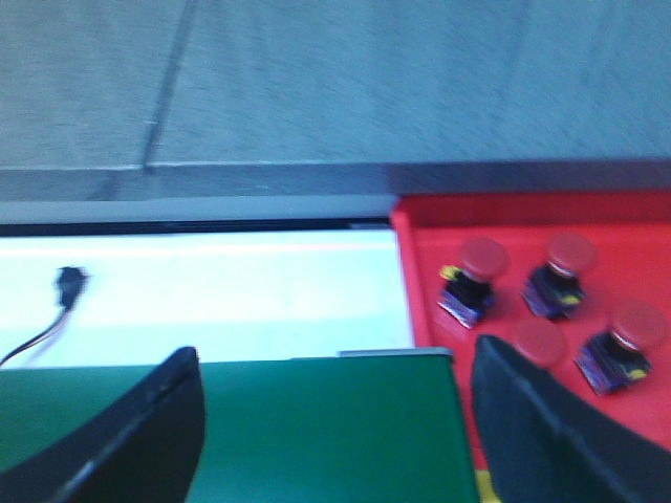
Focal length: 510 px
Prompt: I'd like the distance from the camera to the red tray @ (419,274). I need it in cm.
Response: About 46.0 cm.

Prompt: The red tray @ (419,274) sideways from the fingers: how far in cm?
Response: 7.3 cm right.

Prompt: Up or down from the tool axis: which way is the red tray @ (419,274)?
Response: Down.

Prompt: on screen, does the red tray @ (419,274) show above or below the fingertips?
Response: Above.

